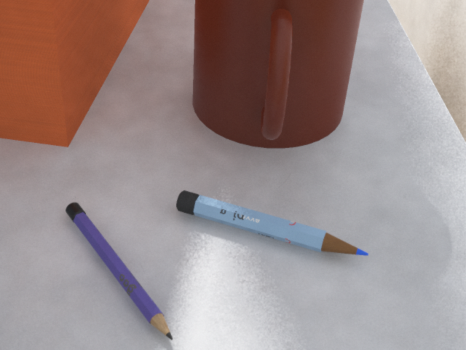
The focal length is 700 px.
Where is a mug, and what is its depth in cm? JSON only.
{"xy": [245, 68], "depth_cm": 35.8}
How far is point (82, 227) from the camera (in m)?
0.321
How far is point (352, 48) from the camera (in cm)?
37.4
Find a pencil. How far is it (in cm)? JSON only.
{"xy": [263, 224], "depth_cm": 32.5}
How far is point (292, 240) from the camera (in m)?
0.322
